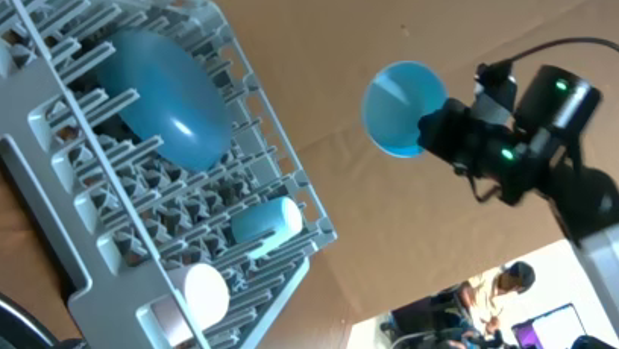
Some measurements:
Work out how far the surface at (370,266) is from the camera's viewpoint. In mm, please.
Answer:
about 1076 mm
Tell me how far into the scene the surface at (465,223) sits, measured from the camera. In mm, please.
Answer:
about 1006 mm
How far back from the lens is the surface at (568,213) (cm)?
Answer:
about 46.2 cm
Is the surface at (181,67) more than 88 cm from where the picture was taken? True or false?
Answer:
false
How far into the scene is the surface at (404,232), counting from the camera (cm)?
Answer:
about 104.1 cm
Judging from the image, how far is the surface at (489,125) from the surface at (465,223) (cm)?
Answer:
about 50.1 cm
